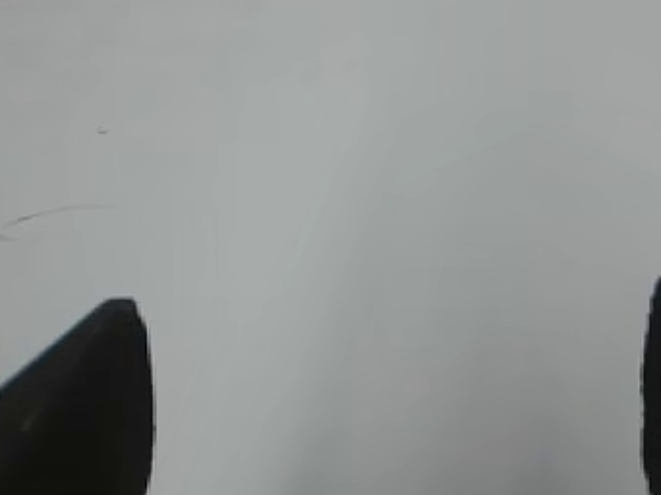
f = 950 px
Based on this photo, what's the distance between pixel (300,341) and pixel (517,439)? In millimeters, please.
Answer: 83 millimeters.
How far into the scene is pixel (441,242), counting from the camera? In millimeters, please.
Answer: 368 millimeters.
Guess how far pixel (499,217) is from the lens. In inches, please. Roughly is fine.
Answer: 15 inches.
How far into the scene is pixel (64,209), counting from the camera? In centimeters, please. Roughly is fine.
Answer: 37 centimeters.
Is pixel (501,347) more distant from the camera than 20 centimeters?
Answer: Yes.
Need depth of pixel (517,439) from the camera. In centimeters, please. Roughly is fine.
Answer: 33 centimeters.
